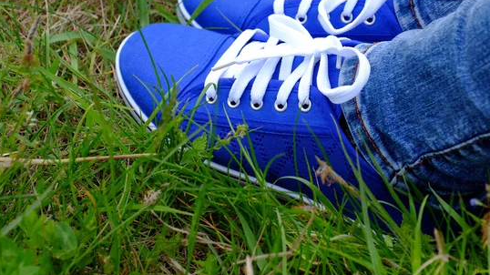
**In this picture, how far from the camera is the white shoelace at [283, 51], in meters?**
0.577

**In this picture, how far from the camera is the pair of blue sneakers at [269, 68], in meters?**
0.588

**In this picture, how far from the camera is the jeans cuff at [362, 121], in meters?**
0.538

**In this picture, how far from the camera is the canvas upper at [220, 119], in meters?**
0.582

